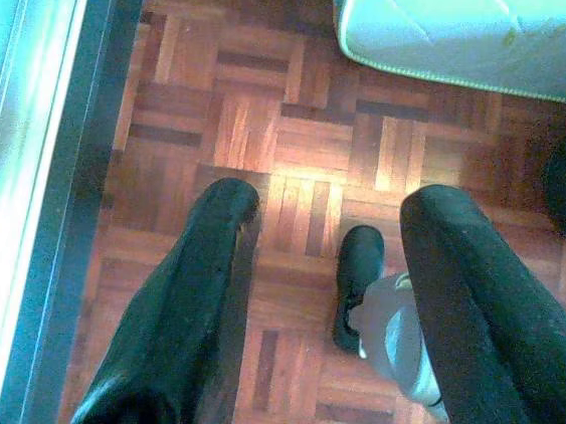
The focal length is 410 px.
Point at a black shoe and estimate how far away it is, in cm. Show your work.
Position in the image: (361, 262)
Opposite edges: (351, 351), (365, 226)
Size in the image = √((365 − 351)² + (351 − 226)²) = 126 px
True size ≈ 19.1 cm
Distance = focal length × true size / size in the image = 410 × 19.1 / 126 = 62.2 cm
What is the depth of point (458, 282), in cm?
7.1
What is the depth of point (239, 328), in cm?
7.7
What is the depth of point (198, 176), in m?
0.648
